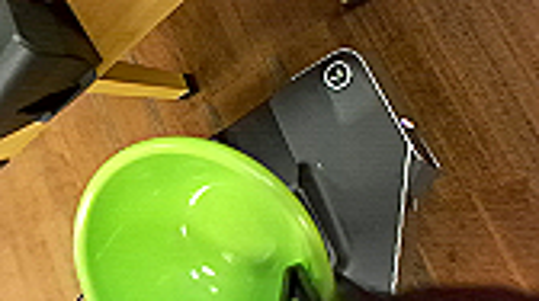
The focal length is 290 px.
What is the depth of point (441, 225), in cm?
79.0
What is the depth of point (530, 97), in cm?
68.1
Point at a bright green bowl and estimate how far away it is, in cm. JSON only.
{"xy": [194, 228], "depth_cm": 16.9}
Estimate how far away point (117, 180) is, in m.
0.137
